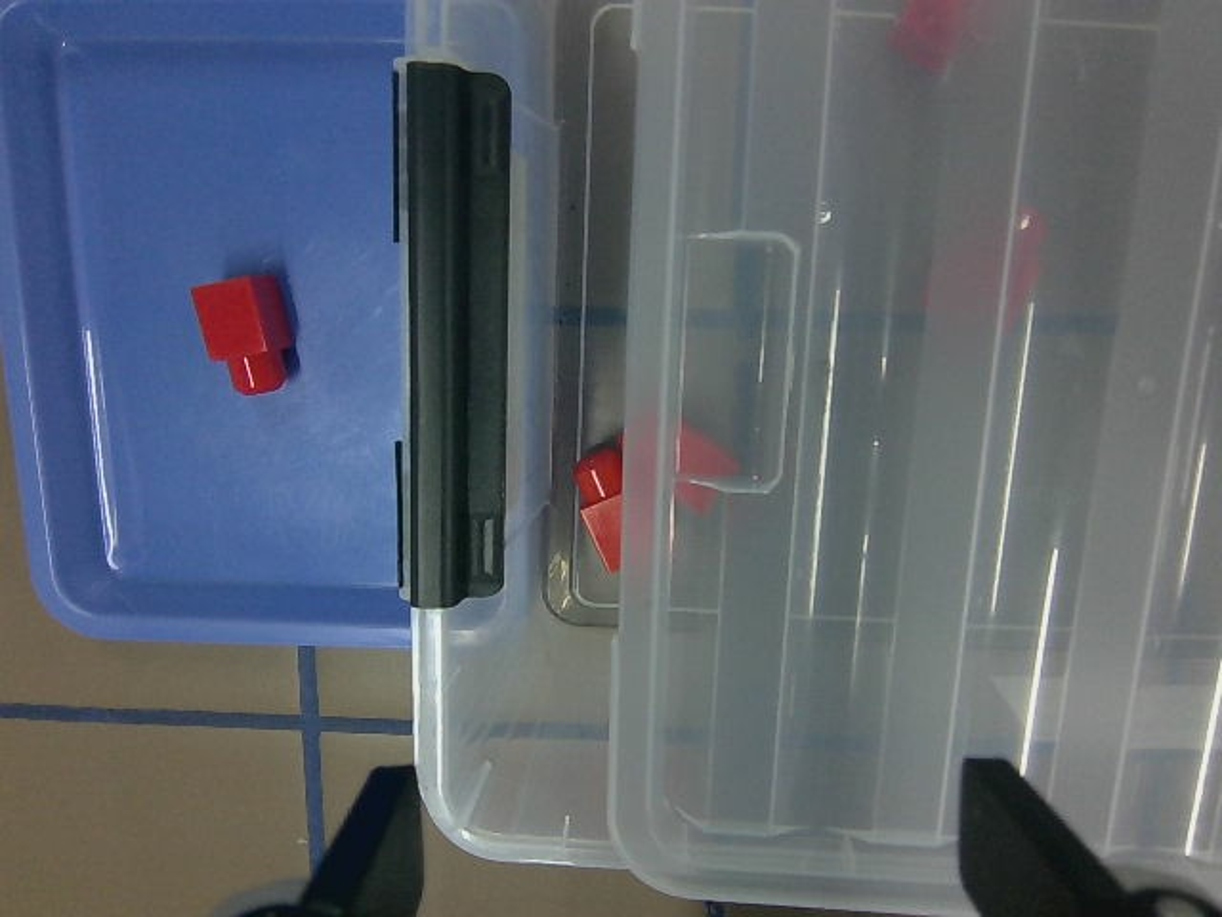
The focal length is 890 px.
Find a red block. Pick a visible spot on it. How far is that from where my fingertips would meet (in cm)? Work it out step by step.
Where the fingertips would meet: at (684, 779), depth ~ 16.0 cm
Red block: at (243, 319), depth ~ 43.0 cm
Forward = object depth - fingertip depth = 43.0 - 16.0 = 27.0 cm
Right of the fingertips ~ -19.3 cm
Down from the fingertips ~ -12.6 cm
Distance = sqrt(forward**2 + right**2 + down**2) = sqrt(27.0**2 + (-19.3)**2 + (-12.6)**2) = 35.5 cm
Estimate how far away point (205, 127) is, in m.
0.436
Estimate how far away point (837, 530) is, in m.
0.466
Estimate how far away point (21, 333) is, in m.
0.427
